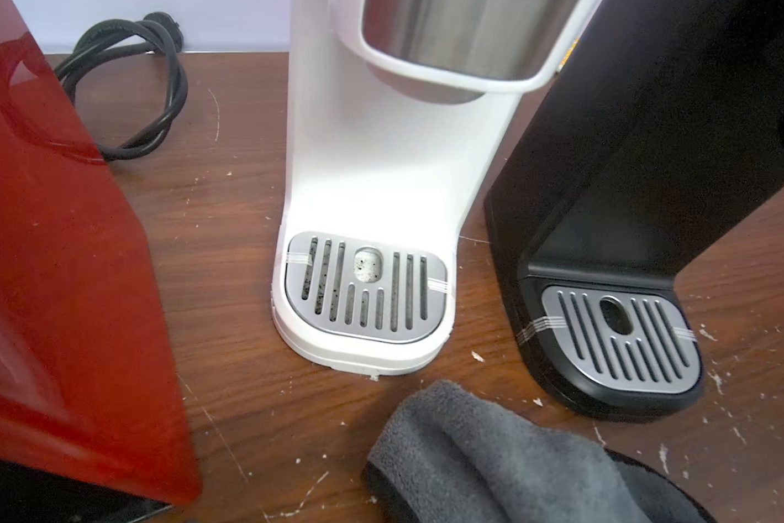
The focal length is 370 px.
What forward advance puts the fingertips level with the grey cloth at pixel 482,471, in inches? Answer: 1.6 inches forward.
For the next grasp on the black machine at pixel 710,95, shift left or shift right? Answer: right
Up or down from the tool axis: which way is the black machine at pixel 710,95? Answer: Up.
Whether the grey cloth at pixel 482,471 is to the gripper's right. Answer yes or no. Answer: Yes.
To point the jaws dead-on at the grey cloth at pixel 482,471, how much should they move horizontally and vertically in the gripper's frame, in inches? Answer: 2.2 inches right, 1.3 inches down.
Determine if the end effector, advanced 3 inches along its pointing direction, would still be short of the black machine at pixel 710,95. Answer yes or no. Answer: Yes.
